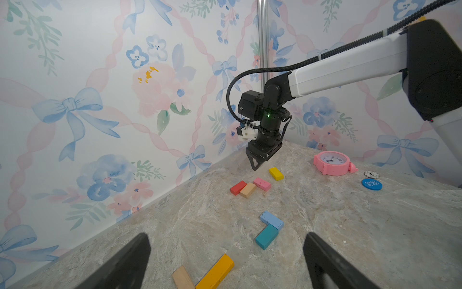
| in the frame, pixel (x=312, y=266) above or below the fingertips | below |
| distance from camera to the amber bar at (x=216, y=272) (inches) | 14.1 |
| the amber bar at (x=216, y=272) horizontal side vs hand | left |
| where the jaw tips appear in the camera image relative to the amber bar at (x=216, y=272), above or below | above |
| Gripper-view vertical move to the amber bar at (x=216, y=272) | down |
